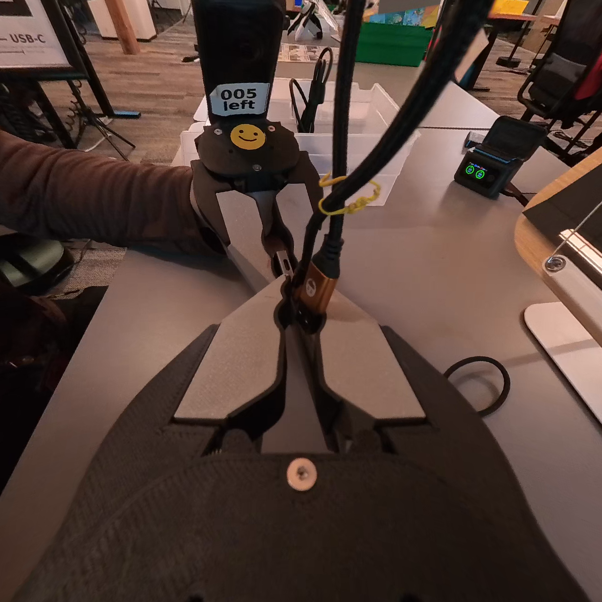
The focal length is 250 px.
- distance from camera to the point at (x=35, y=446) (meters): 0.187
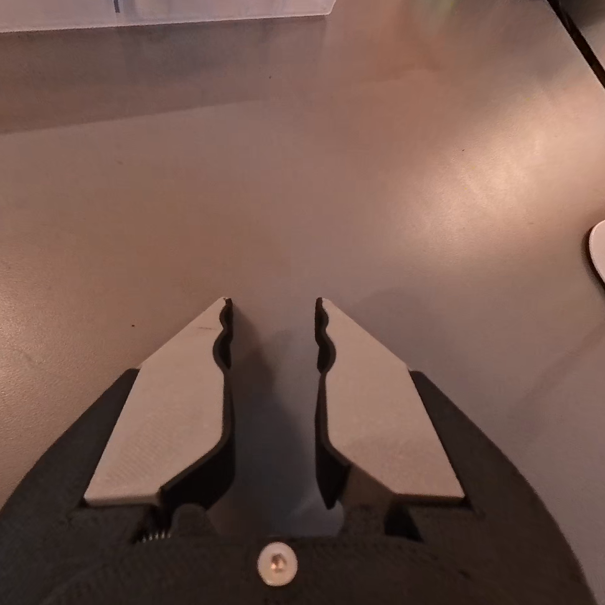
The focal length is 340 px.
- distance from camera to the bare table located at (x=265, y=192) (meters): 0.181
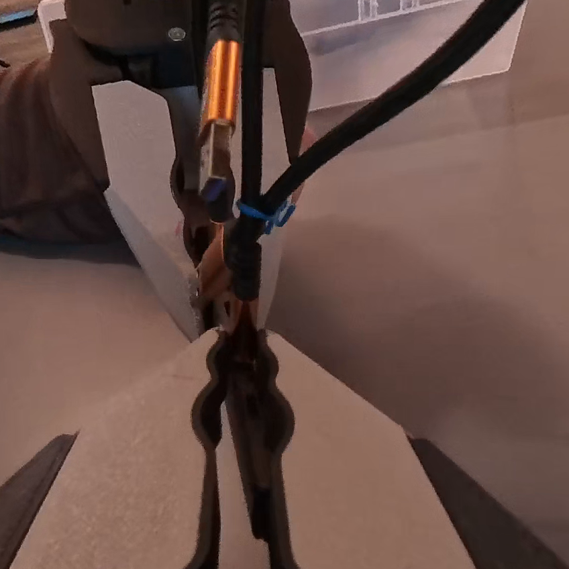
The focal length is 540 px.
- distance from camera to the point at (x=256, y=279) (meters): 0.144
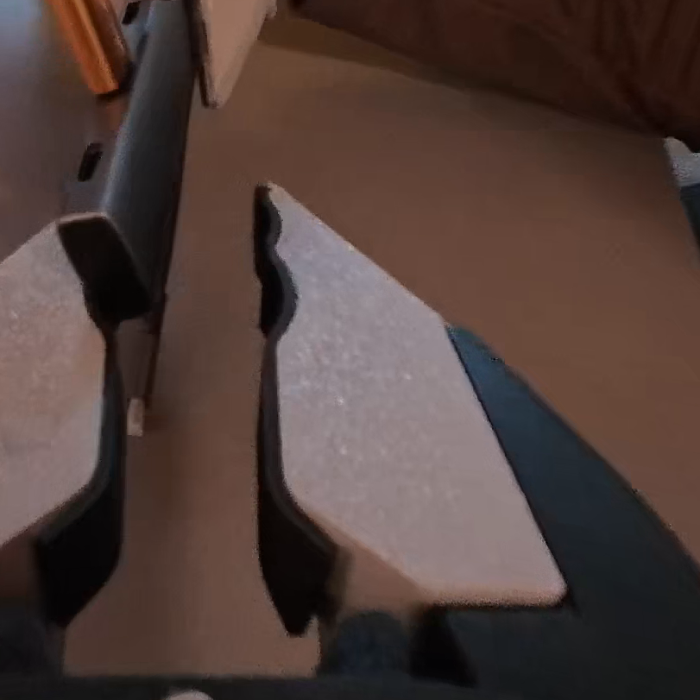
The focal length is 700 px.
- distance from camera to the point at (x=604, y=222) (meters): 0.306
